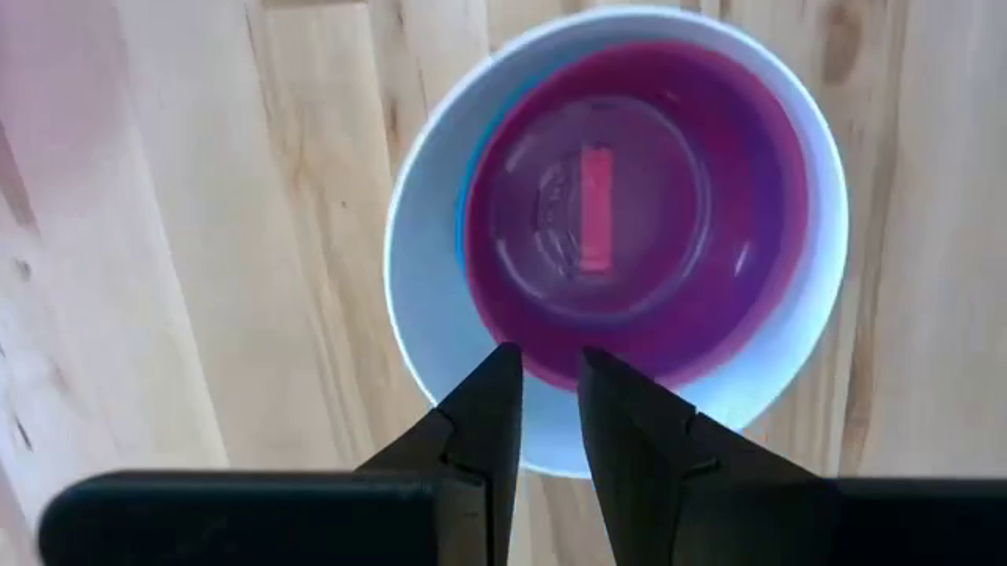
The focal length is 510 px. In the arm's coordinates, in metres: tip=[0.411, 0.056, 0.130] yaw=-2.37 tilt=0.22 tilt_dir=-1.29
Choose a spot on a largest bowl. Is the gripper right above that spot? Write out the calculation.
Largest bowl: at (442, 335)
Spot straight below the gripper: (512, 306)
Offset right in the image ~ -0.026 m
Offset up in the image ~ -0.005 m
Image right, in the arm's axes = (cos(yaw), sin(yaw)) = (cos(-2.37), sin(-2.37)) = (-0.717, -0.697)
Image up, in the arm's axes = (-sin(yaw), cos(yaw)) = (0.697, -0.717)
Move = offset right * image right + offset up * image up = -0.026 * (-0.717, -0.697) + (-0.005) * (0.697, -0.717) = (0.015, 0.022) m
Target = tip + move = (0.411, 0.056) + (0.015, 0.022) = (0.426, 0.078) m
Length of the move = sqrt(0.015**2 + 0.022**2) = 0.027 m
Lined up (within 0.02 m)? 0.027 >= 0.02, so no
